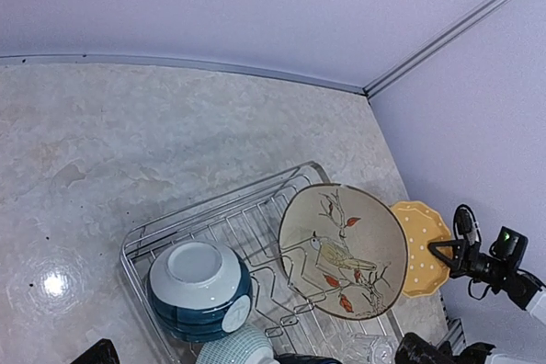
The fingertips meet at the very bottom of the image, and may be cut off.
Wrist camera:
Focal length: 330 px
Query: My fingers vs the cream plate at (342, 243): how far apart, left to right? Report lengths in m.
Result: right by 0.121
Query: Moving forward 0.2 m along where it's aimed, does the hand stay short of the cream plate at (342, 243)? Answer yes or no.
Result: Yes.
Query: how far till the fingertips are even with the dish rack at (243, 219)
Report lengths in m.
Result: 0.367
Query: Left or right: which way must the jaws travel to line up with the dish rack at (243, 219)?
Result: left
